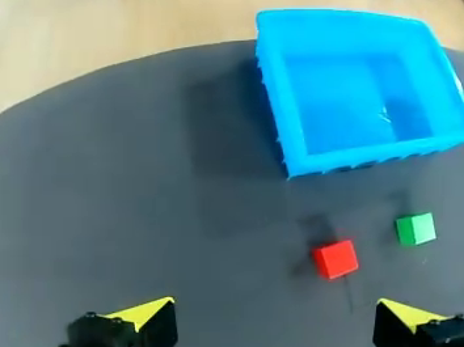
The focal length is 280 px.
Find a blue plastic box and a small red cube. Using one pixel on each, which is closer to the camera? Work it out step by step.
Blue plastic box: at (362, 85), depth ≈ 30.3 cm
Small red cube: at (336, 261), depth ≈ 24.0 cm
Compare the depths: 24.0 < 30.3
Answer: small red cube
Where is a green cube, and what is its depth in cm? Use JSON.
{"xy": [414, 229], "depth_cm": 25.5}
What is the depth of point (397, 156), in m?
0.270
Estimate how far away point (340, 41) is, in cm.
28.3
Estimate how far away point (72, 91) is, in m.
0.253
